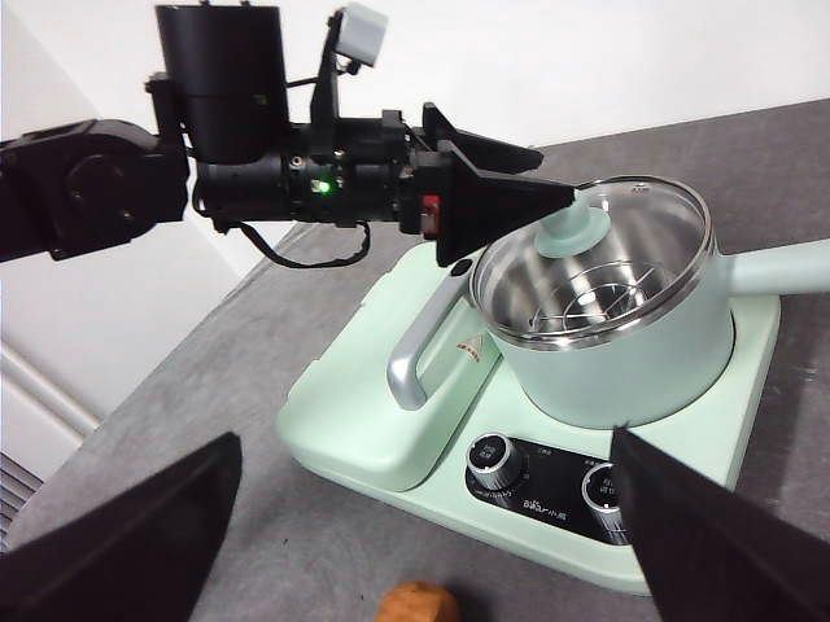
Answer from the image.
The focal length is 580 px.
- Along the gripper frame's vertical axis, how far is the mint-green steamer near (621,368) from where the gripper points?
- Down 8.5 centimetres
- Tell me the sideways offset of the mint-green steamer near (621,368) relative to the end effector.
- Right 11.5 centimetres
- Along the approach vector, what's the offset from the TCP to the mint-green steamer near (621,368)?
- 20.4 centimetres
